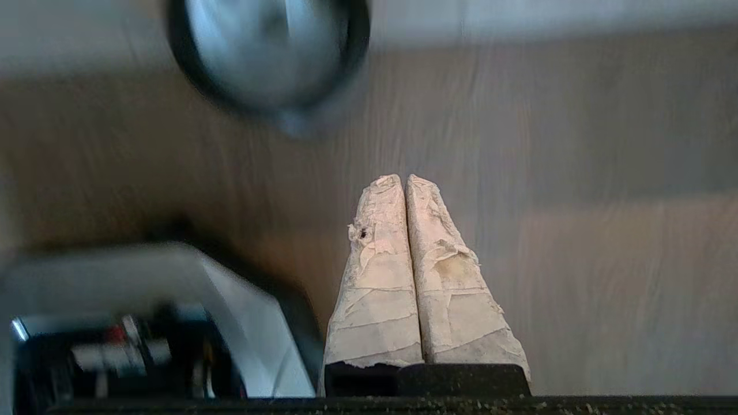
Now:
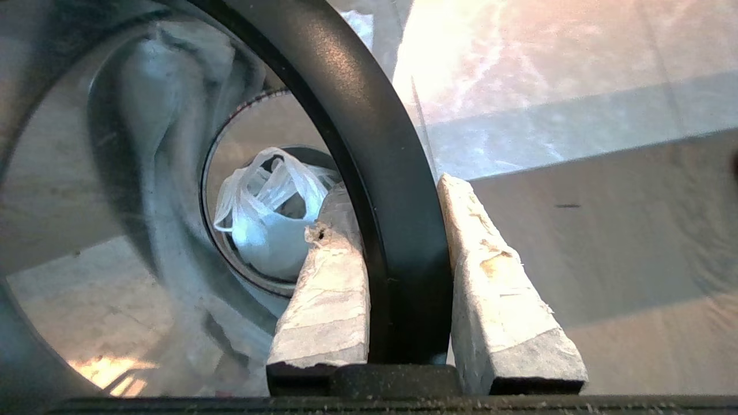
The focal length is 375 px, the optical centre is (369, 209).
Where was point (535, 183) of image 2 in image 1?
[579, 32]
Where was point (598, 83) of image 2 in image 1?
out of view
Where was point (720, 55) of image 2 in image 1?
out of view
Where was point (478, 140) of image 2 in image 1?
out of view
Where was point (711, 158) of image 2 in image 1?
out of view
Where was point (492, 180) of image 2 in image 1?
[529, 20]
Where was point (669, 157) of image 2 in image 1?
out of view
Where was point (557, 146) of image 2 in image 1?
out of view
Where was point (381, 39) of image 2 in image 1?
out of view
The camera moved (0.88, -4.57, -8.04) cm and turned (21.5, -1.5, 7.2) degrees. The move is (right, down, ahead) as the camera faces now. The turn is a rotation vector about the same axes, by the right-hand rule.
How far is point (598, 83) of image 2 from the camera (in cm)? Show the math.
In image 1: out of view, so can't triangulate
Depth by eye ≈ 92.1 cm
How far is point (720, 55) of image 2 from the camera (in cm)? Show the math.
In image 1: out of view, so can't triangulate
Depth by eye ≈ 96.5 cm
